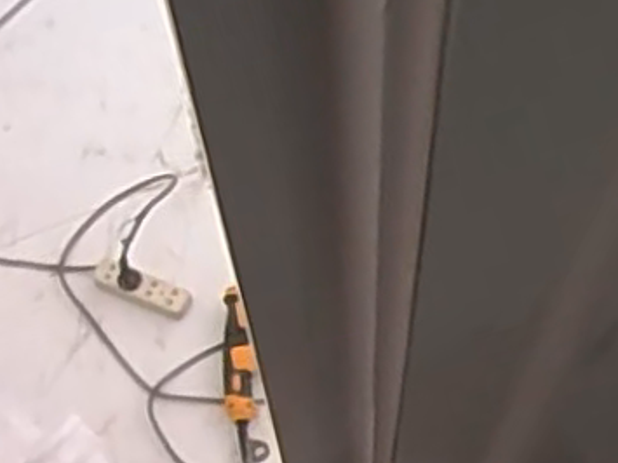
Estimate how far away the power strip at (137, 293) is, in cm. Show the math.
Opposite edges: (95, 268), (189, 310)
True size ≈ 15.5 cm
Size in the image = √((189 − 95)² + (310 − 268)²) = 103 px
Focal length ≈ 1080 px
Depth = focal length × true size / size in the image = 1080 × 15.5 / 103 = 162.5 cm
